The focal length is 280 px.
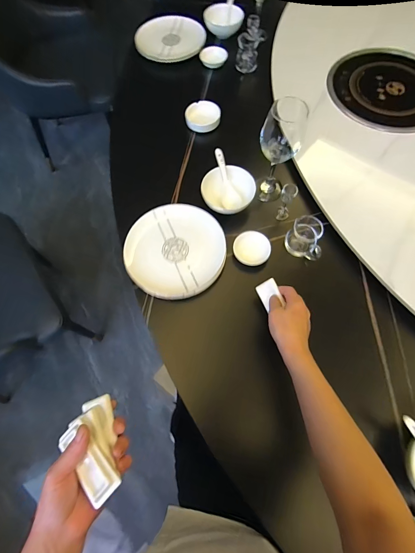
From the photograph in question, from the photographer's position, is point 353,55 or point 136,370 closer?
point 353,55

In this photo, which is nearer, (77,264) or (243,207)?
(243,207)

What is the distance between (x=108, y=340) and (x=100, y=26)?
2.164 m

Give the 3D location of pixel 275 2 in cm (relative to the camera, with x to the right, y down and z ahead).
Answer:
(21.9, -89.0, 91.4)

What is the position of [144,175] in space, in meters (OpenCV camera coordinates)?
(-0.163, -0.258, 0.724)

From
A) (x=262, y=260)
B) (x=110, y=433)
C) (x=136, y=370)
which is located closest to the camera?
(x=110, y=433)

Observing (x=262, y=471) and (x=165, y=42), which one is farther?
(x=165, y=42)

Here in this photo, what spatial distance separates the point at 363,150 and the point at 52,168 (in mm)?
1610

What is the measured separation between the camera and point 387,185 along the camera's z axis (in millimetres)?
627

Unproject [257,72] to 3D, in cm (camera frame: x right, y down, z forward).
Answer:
(14.0, -57.4, 79.5)

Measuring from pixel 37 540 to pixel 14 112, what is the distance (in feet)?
7.092

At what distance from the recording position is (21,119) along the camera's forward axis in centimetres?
174.3

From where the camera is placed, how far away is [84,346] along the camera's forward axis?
50.18 inches

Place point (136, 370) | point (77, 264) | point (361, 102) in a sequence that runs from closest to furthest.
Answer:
1. point (361, 102)
2. point (136, 370)
3. point (77, 264)

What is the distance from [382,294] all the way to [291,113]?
371 mm

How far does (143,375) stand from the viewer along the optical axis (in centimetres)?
122.3

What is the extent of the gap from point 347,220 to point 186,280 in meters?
0.367

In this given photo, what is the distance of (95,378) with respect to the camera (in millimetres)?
1232

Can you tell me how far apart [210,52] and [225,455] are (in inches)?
44.08

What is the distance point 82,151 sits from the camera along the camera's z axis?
159.1 cm

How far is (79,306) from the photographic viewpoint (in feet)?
4.276

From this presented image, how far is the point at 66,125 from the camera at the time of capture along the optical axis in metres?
1.647

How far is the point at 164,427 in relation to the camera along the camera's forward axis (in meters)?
1.172
